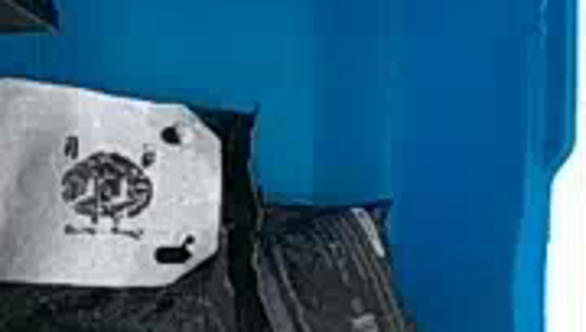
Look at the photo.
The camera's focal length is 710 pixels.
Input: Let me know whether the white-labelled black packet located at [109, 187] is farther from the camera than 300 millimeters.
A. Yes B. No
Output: B
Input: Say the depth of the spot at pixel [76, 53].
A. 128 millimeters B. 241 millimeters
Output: B
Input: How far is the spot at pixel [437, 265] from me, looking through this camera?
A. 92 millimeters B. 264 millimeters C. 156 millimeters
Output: B
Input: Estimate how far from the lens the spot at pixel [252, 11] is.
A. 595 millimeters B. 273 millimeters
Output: B
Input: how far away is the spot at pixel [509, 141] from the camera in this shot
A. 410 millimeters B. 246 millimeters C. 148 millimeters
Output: B
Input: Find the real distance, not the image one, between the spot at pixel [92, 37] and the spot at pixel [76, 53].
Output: 9 millimeters
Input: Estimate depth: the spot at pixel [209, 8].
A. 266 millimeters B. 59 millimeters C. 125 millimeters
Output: A
